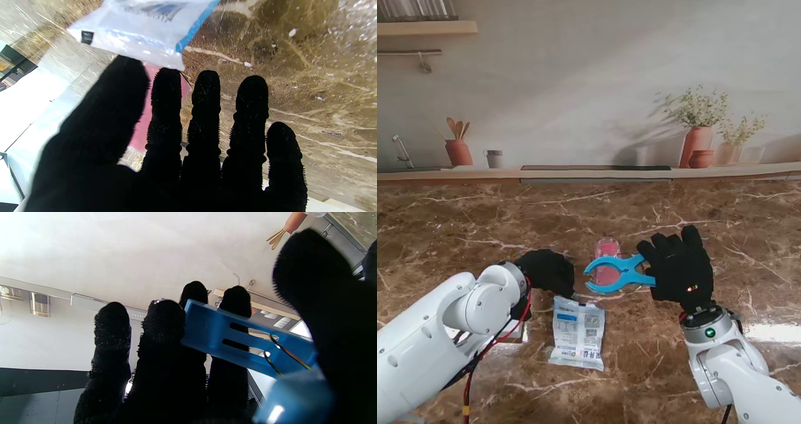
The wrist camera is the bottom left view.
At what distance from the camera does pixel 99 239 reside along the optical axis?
20.84 inches

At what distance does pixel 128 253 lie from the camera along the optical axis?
1.883 ft

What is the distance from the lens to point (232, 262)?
682 millimetres

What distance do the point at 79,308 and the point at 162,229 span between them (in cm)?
45.9

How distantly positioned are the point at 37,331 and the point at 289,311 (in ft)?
4.105

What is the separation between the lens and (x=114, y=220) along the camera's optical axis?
50.5cm

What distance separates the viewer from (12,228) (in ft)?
1.505

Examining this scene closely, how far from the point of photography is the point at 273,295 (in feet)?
2.773

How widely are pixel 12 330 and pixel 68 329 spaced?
21.2 cm

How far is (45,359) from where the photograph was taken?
786mm

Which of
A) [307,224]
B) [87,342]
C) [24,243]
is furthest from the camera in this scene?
[87,342]

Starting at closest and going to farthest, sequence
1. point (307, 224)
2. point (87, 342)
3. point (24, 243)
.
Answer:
point (24, 243)
point (307, 224)
point (87, 342)

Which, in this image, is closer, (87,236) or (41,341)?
(87,236)

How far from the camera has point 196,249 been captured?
2.025ft

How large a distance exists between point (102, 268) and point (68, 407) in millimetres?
1996

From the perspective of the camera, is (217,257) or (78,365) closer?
(217,257)

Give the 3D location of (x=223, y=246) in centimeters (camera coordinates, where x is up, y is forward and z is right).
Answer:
(27.8, 63.3, 15.8)

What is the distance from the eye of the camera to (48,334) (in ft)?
2.316

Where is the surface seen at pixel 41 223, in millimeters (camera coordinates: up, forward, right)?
(278, 468, -418)

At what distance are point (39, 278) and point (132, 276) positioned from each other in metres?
0.320

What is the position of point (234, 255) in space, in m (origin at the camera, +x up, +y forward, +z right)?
(0.257, 0.666, 0.216)

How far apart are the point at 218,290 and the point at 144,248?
1.219ft

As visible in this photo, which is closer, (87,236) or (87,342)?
(87,236)
